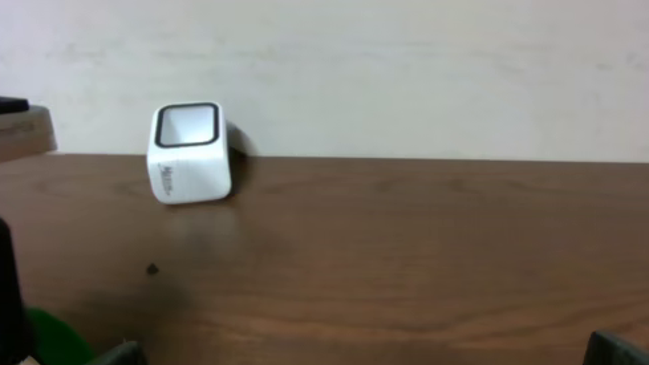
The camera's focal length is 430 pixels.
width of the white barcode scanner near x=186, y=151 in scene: 8.3 cm
